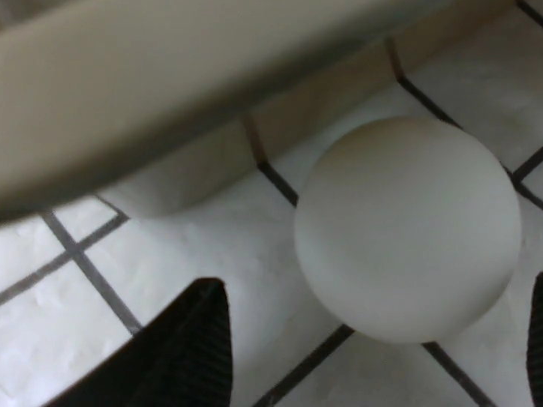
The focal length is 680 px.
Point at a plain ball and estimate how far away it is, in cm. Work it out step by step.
Pixel: (406, 213)
Endpoints: (364, 333), (450, 126)
Size in the image = sqrt((450 - 364)^2 + (333 - 126)^2) = 224 px
Real size ≈ 3.9 cm
Depth = focal length * real size / size in the image = 680 * 3.9 / 224 = 11.8 cm
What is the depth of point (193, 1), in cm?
5.6
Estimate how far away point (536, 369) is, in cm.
11.5
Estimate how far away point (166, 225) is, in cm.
13.9
